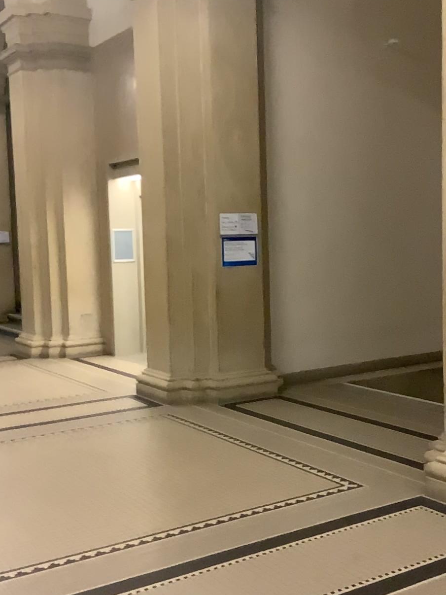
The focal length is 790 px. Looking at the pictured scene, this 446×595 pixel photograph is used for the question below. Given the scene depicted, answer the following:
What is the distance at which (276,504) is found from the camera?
4.52m

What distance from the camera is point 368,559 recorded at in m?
3.72

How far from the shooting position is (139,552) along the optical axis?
12.9 feet

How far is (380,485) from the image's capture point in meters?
4.73
